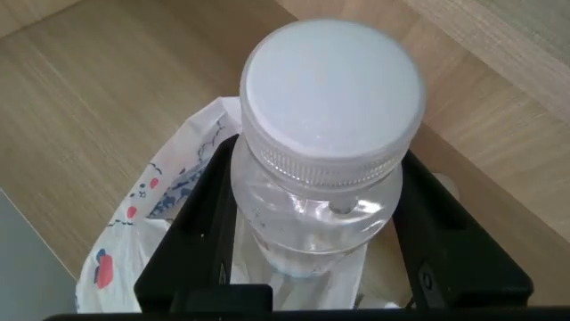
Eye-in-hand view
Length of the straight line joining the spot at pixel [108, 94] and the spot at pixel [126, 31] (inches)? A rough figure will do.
About 4 in.
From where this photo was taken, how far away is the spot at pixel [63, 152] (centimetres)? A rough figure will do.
About 35 cm.
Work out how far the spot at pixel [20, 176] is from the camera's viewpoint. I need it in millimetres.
About 331 mm.
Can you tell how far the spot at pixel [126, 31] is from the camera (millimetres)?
About 422 mm.
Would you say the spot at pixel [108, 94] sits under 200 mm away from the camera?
No.
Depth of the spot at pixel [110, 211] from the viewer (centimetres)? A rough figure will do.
About 33 cm.
